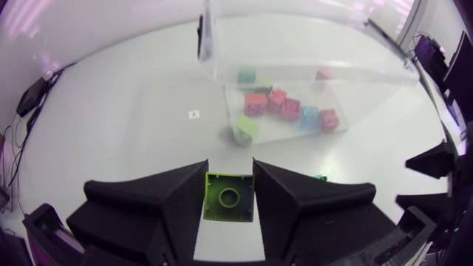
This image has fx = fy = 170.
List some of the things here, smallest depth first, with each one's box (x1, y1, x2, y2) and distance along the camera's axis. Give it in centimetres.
- clear plastic box: [199, 0, 419, 144]; 9.2 cm
- teal toy block: [238, 67, 256, 83]; 9.3 cm
- red toy block: [316, 67, 333, 81]; 9.6 cm
- red toy block: [268, 89, 287, 113]; 14.7 cm
- red toy block: [245, 93, 268, 116]; 15.4 cm
- red toy block: [281, 98, 301, 120]; 17.0 cm
- teal toy block: [299, 106, 321, 130]; 20.2 cm
- red toy block: [318, 109, 339, 131]; 21.1 cm
- small white label: [188, 110, 200, 120]; 28.5 cm

